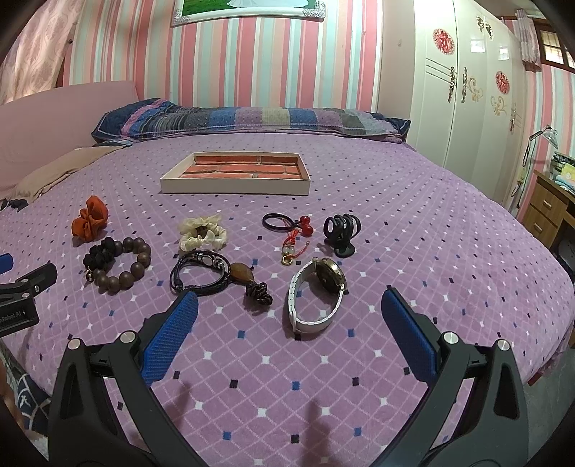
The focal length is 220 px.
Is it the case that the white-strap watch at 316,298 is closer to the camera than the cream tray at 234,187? yes
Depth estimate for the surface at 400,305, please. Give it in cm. roughly 8.7 cm
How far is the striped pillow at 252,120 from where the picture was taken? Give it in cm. roughly 117.8 cm
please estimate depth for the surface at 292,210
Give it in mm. roughly 394 mm
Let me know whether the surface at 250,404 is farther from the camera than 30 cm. no
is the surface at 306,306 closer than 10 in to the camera yes
